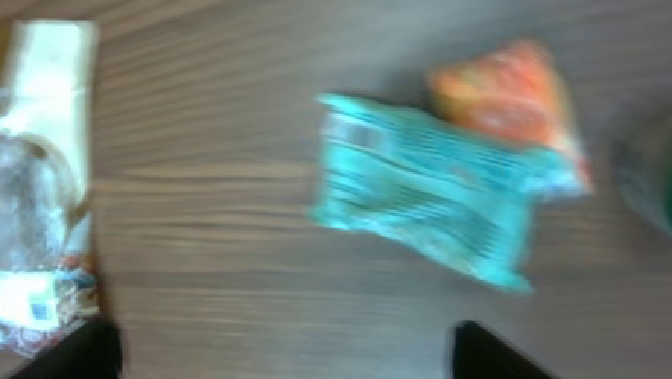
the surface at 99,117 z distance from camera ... 12.4 in
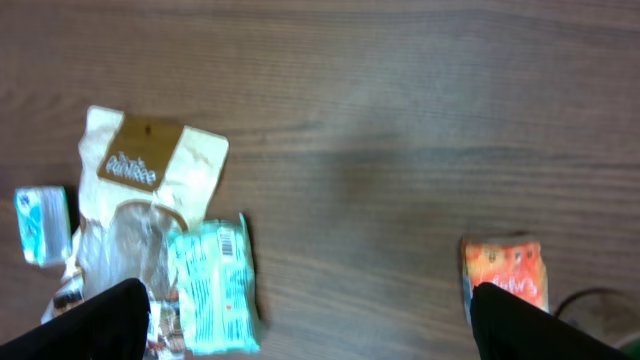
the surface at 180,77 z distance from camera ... 11.9 in
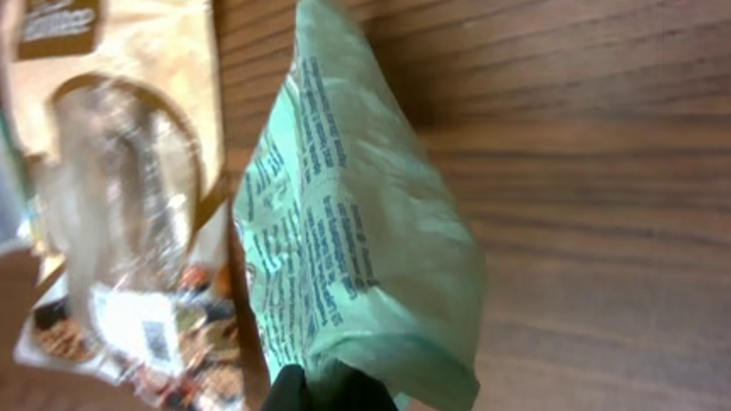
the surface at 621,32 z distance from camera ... 6.1 in
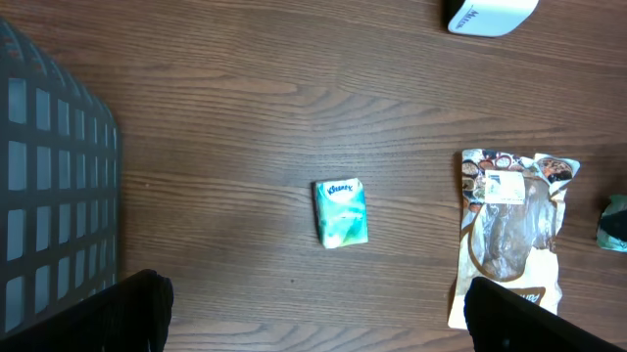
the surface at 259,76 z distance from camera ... 14.8 in
